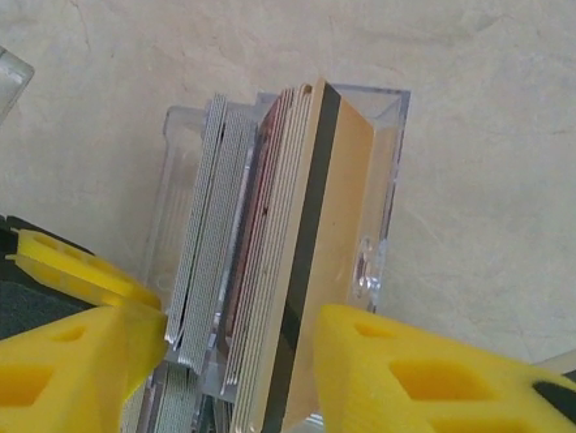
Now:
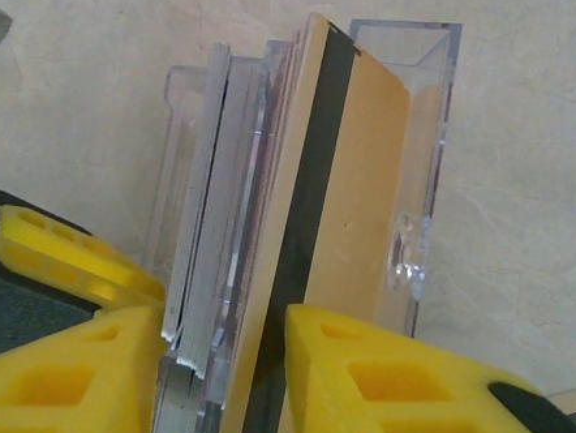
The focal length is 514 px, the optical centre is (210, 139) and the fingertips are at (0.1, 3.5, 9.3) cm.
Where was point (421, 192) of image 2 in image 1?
[379, 219]
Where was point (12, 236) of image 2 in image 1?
[33, 256]
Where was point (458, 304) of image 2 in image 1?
[409, 307]
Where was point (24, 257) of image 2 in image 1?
[47, 273]
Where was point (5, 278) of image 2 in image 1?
[38, 290]
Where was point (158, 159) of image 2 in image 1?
[152, 188]
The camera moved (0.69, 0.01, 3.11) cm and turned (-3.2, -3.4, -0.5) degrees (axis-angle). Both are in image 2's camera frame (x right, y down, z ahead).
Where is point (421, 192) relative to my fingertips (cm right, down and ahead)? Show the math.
In image 1: (379, 219)
Lens distortion: too large to triangulate
Depth by eye ≈ 12.4 cm
Right of the camera = (x − centre x) × depth / focal length = (421 − 210) × 12.4 / 514 = 5.1 cm
Down from the camera = (y − centre y) × depth / focal length = (192 − 139) × 12.4 / 514 = 1.3 cm
Offset = (right, down, depth) − fingertips = (5.1, 1.3, 12.4) − (0.1, 3.5, 9.3) = (5.0, -2.2, 3.1) cm
Would the fingertips close on that exact spot? no
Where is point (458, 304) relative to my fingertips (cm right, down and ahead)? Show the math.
In image 1: (409, 307)
Lens distortion: small
With the camera's turn undone = (409, 307) rotated by (3.2, 3.4, 0.5) degrees = (440, 281)
Parallax in y = 281 − 304 = -23 px
Pixels from centre = 281 − 139 = 142 px
Depth = (focal length × move down − pixels from centre × move ahead) / parallax = (514 × 0.01 − 142 × 3.11) / (-23) = (5.14 − 441.62) / (-23) = -436.48 / (-23) = 19.0 cm
Right of the camera = (x − centre x) × depth / focal length = (458 − 210) × 19.0 / 514 = 9.2 cm
Down from the camera = (y − centre y) × depth / focal length = (304 − 139) × 19.0 / 514 = 6.1 cm
Offset = (right, down, depth) − fingertips = (9.2, 6.1, 19.0) − (0.1, 3.5, 9.3) = (9.1, 2.6, 9.7) cm
Would the fingertips close on that exact spot? no
